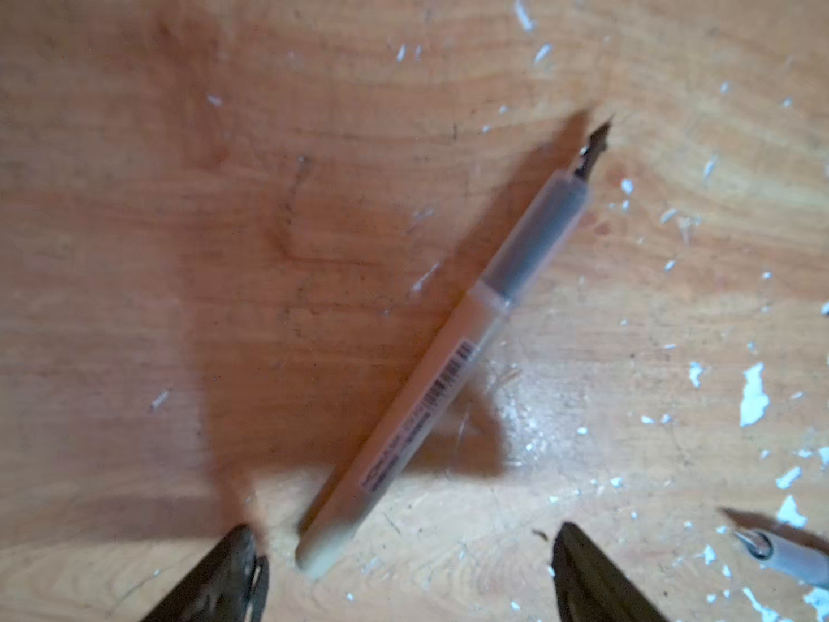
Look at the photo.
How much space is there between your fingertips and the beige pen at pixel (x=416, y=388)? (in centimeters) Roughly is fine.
4 cm.
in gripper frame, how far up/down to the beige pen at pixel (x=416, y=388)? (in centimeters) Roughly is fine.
Up 3 cm.
